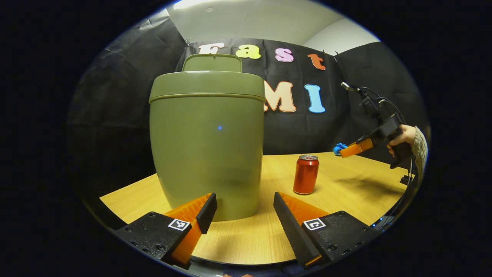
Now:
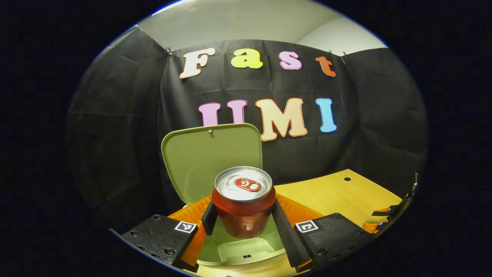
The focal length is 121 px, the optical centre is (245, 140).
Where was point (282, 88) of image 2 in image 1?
[275, 74]
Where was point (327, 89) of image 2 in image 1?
[316, 79]
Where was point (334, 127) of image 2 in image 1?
[322, 109]
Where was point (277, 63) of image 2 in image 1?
[273, 56]
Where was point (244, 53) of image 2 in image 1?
[247, 47]
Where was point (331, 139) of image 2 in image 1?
[319, 119]
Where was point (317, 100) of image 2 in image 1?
[306, 86]
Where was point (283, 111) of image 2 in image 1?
[274, 90]
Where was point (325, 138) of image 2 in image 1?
[313, 117]
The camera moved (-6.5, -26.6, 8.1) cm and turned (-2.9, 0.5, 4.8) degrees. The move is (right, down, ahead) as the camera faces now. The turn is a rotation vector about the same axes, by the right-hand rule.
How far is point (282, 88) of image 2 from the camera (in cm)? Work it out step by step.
Match in image 1: (275, 74)
Lens distortion: too large to triangulate
Estimated depth ≈ 69.6 cm
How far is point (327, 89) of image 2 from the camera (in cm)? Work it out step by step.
Match in image 1: (316, 79)
Lens distortion: too large to triangulate
Estimated depth ≈ 69.2 cm
